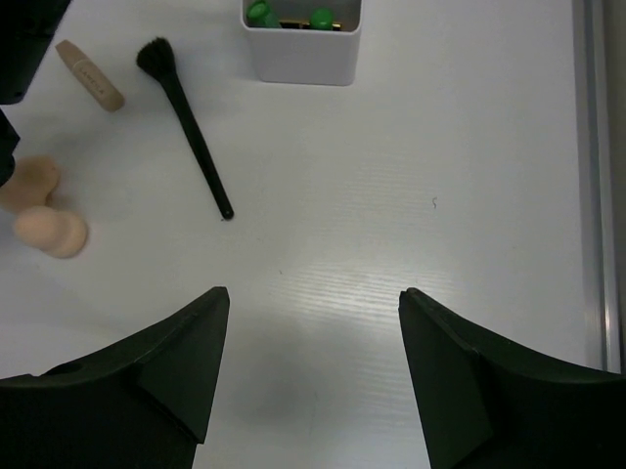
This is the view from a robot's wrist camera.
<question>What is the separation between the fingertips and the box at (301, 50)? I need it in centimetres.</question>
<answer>About 24.2 cm straight-line.</answer>
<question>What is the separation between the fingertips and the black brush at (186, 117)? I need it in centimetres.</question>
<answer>About 26.5 cm straight-line.</answer>
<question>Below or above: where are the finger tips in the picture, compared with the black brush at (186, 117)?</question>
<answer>The finger tips appear below the black brush at (186, 117) in the picture.</answer>
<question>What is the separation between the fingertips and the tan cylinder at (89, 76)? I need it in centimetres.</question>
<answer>About 33.6 cm straight-line.</answer>
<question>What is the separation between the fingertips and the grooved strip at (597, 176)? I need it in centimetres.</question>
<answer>About 33.2 cm straight-line.</answer>
